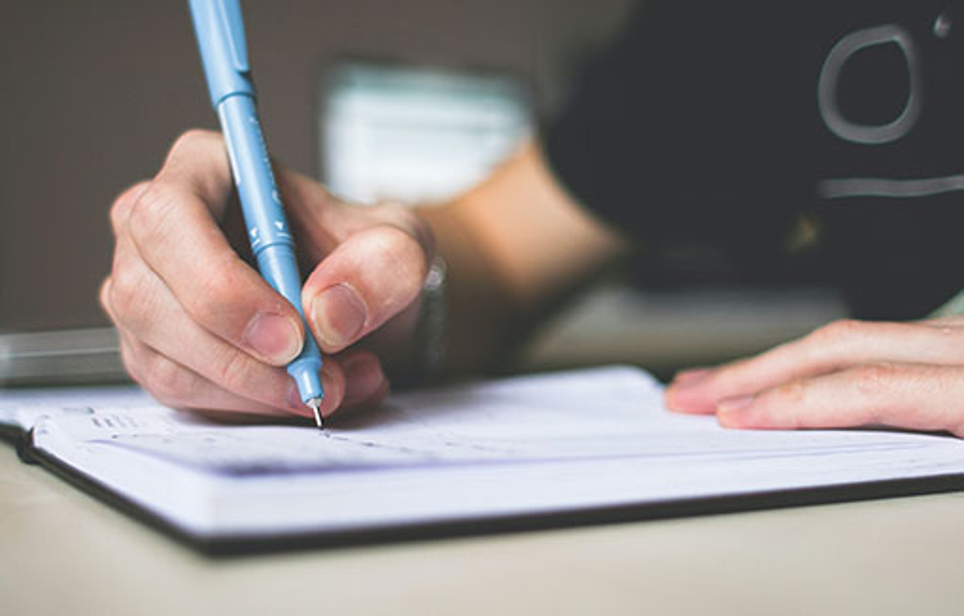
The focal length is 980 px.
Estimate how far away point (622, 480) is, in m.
0.194
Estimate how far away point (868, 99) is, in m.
0.377
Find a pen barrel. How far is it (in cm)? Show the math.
Pixel: (263, 208)
Opposite edges: (233, 99), (316, 371)
Size in pixels = sqrt((316 - 233)^2 + (371 - 99)^2) = 284 px
Real size ≈ 7.4 cm
Depth = focal length * real size / size in pixels = 980 * 7.4 / 284 = 25.5 cm
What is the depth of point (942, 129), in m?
0.349
